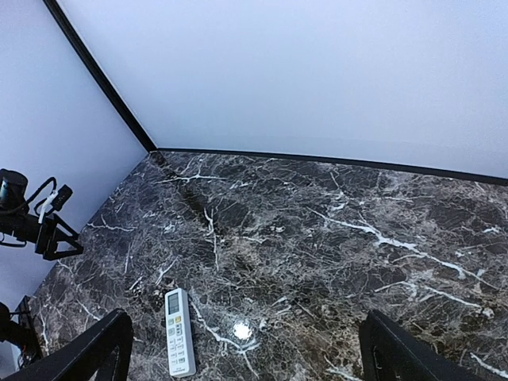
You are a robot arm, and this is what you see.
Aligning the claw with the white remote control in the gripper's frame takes 9.7 centimeters to the left and 26.9 centimeters down.
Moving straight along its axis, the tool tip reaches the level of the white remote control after 14.8 centimeters.
